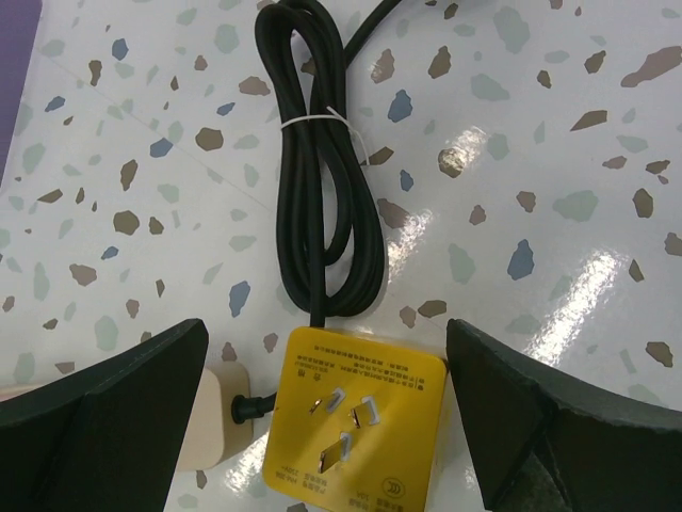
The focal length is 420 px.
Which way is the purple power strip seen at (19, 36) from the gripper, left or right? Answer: Left.
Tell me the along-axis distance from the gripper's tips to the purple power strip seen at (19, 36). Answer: 219 mm.
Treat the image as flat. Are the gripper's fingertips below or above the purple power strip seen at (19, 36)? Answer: Below.
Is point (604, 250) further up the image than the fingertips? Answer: Yes.
